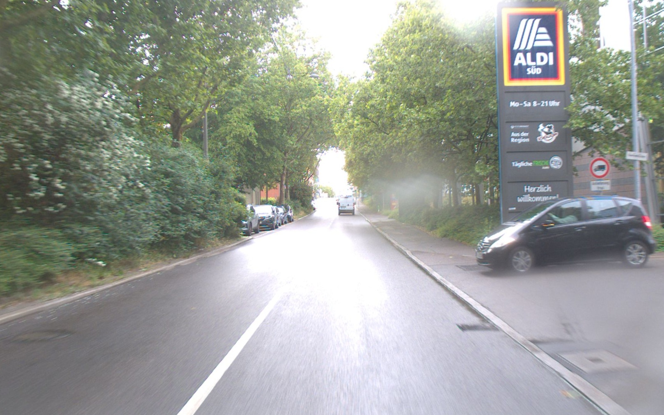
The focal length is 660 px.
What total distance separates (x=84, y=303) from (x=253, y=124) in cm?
4869

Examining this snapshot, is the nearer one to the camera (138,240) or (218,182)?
(138,240)

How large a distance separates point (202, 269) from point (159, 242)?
281 cm

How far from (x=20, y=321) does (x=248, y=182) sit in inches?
2211

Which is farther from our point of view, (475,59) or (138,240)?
(475,59)

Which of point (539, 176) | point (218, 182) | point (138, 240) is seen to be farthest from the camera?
point (218, 182)

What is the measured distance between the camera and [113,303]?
10976 mm

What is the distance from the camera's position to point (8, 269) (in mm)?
10182

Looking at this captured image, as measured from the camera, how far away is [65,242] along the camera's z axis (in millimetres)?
12190

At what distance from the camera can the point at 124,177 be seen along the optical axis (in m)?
14.8

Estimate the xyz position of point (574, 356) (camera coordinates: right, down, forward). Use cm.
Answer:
(249, 146, 668)

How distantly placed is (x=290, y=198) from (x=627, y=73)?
184 feet

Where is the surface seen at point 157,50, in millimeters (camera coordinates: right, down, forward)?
(-5669, -4872, 21886)

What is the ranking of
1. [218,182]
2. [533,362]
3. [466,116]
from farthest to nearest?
1. [466,116]
2. [218,182]
3. [533,362]

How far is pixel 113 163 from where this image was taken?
13910 mm

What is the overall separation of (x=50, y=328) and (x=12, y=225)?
4.17m

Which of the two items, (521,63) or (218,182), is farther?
(218,182)

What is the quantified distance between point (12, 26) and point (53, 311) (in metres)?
5.21

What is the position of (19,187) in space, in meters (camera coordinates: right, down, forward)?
(-6.15, -0.37, 13.36)

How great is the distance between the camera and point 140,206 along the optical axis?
15.6 metres

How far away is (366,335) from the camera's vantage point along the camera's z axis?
8.08 metres

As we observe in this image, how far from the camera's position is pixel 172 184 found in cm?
1857

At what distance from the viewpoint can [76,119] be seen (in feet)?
40.2
